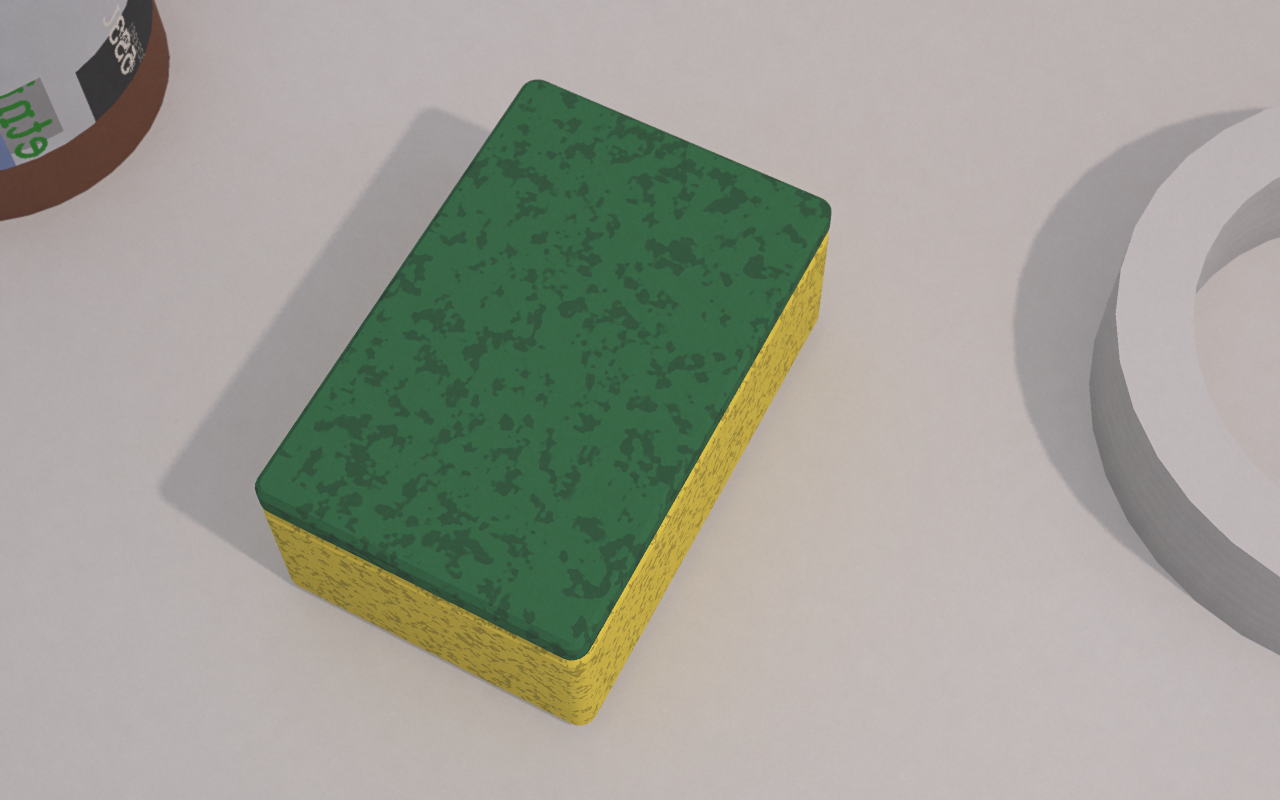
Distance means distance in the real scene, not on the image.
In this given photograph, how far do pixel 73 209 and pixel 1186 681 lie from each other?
212 mm

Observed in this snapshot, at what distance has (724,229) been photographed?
33.0cm

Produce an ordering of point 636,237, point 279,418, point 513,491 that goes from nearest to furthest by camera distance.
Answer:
point 513,491
point 636,237
point 279,418

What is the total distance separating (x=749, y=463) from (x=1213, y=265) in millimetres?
89

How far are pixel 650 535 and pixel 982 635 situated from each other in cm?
6.3

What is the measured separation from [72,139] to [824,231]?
0.136m

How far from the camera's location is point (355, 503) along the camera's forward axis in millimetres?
308

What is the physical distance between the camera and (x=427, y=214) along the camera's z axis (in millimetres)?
374

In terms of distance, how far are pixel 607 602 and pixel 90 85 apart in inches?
5.41

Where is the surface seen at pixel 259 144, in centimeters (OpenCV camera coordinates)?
(-7.0, -4.7, 38.2)

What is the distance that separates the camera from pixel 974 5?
395mm

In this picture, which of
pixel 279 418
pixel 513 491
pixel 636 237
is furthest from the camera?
pixel 279 418

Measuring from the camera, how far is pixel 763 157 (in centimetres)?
37.9

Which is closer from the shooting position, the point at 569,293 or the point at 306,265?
the point at 569,293

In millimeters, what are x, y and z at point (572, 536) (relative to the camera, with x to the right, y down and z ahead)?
(-10, 20, 305)

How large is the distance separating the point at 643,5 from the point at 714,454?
4.34 inches

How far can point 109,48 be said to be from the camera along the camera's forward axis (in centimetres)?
35.9

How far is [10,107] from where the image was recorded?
349mm

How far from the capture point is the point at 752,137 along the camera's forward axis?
1.251 feet

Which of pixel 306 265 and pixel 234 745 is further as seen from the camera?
pixel 306 265

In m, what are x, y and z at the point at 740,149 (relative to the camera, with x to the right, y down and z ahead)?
(0.019, -0.046, 0.380)

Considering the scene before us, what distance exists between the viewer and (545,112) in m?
0.341

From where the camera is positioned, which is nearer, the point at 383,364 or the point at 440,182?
the point at 383,364
